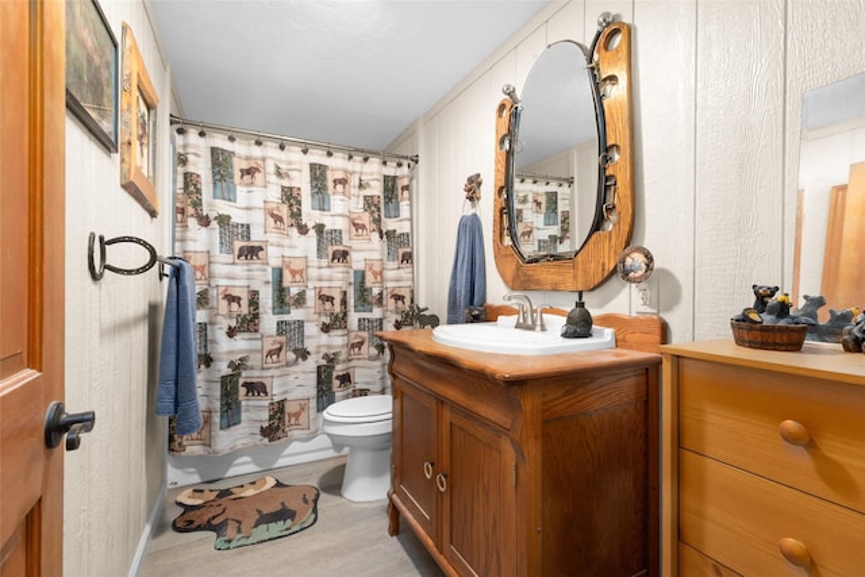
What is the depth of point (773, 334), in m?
0.803
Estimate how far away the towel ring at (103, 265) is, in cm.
102.6
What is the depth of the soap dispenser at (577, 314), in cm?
133.6
